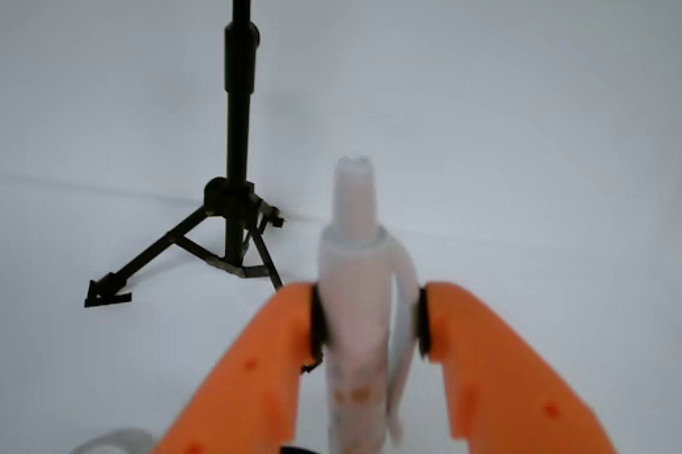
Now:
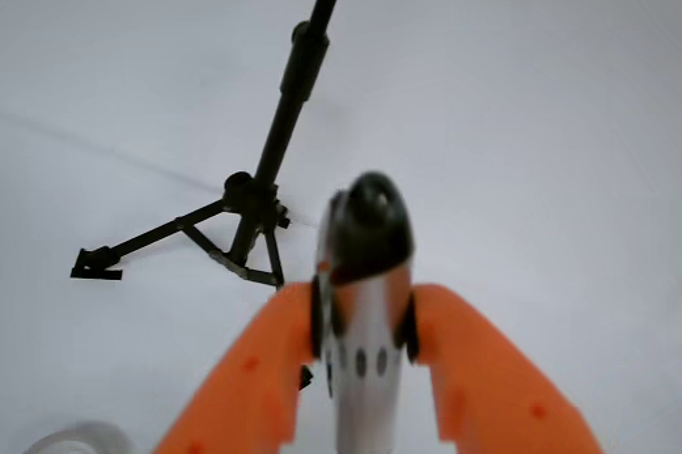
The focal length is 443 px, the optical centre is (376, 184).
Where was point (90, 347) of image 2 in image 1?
[112, 364]
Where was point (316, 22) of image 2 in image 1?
[238, 16]
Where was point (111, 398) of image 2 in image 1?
[138, 404]
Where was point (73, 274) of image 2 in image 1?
[87, 304]
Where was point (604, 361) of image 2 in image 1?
[615, 288]
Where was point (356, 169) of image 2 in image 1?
[331, 156]
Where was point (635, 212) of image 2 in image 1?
[608, 136]
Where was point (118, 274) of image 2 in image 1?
[128, 296]
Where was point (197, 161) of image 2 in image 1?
[182, 182]
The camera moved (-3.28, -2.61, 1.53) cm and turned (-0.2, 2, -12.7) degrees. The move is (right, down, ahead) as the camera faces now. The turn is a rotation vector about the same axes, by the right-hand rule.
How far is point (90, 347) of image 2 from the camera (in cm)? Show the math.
In image 1: (112, 364)
Lens distortion: small
Corrected for the turn = (112, 364) rotated by (0.2, -2, 12.7) degrees = (57, 301)
Parallax in y = 301 - 347 = -46 px
Pixels from centre = 301 - 184 = 117 px
Depth = (focal length × move down - pixels from centre × move ahead) / parallax = (443 × (-2.61) - 117 × 1.53) / (-46) = (-1156.23 - 179.01) / (-46) = -1335.24 / (-46) = 29.0 cm
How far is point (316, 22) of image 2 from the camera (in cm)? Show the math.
In image 1: (238, 16)
Lens distortion: small
Corrected for the turn = (238, 16) rotated by (0.2, -2, 12.7) degrees = (262, -16)
Parallax in x = 262 - 316 = -54 px
Pixels from centre = 262 - 376 = -114 px
Depth = (focal length × move right - pixels from centre × move ahead) / parallax = (443 × (-3.28) - (-114) × 1.53) / (-54) = (-1453.04 - (-174.42)) / (-54) = -1278.62 / (-54) = 23.7 cm
